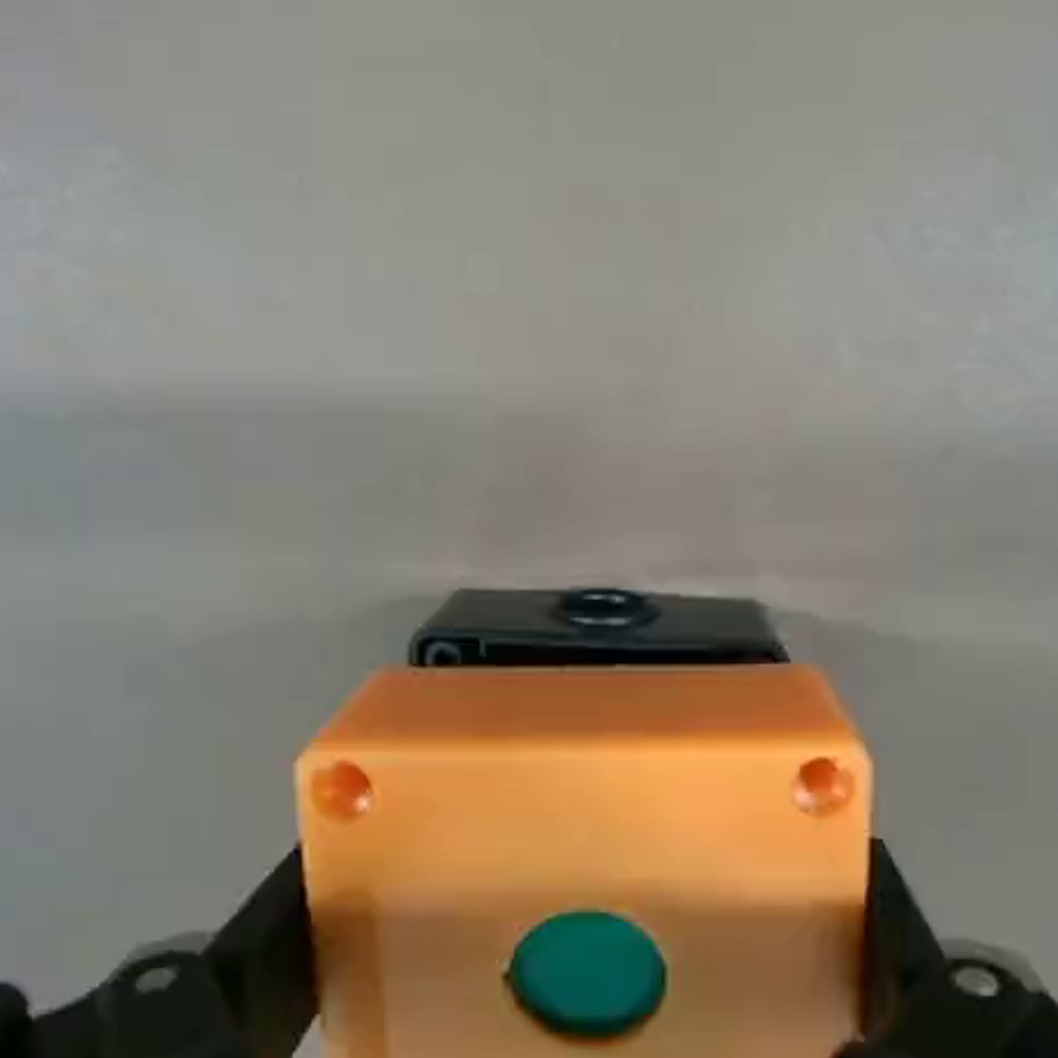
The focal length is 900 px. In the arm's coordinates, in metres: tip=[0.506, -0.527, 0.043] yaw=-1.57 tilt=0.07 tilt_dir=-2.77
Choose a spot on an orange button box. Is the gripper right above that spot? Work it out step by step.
Orange button box: at (586, 807)
Where the gripper would land: (599, 855)
Error right in the image ≈ 0.001 m
Error up in the image ≈ 0.026 m
Image right, in the arm's axes = (cos(yaw), sin(yaw)) = (cos(-1.57), sin(-1.57)) = (0.001, -1.000)
Image up, in the arm's axes = (-sin(yaw), cos(yaw)) = (1.000, 0.001)
Move = error right × image right + error up × image up = 0.001 × (0.001, -1.000) + 0.026 × (1.000, 0.001) = (0.026, -0.001) m
Target = tip + move = (0.506, -0.527) + (0.026, -0.001) = (0.532, -0.528) m
Distance to move = √(0.026² + (-0.001)²) = 0.026 m
Lined up (within 0.02 m)? 0.026 ≥ 0.02, so no
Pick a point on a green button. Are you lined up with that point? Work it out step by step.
Green button: at (586, 976)
Where the gripper would land: (599, 855)
Error right in the image ≈ 0.000 m
Error up in the image ≈ 0.002 m
Image right, in the arm's axes = (cos(yaw), sin(yaw)) = (cos(-1.57), sin(-1.57)) = (0.001, -1.000)
Image up, in the arm's axes = (-sin(yaw), cos(yaw)) = (1.000, 0.001)
Move = error right × image right + error up × image up = 0.000 × (0.001, -1.000) + 0.002 × (1.000, 0.001) = (0.002, 0.000) m
Target = tip + move = (0.506, -0.527) + (0.002, 0.000) = (0.508, -0.527) m
Distance to move = √(0.002² + 0.000²) = 0.002 m
Lined up (within 0.02 m)? 0.002 < 0.02, so yes
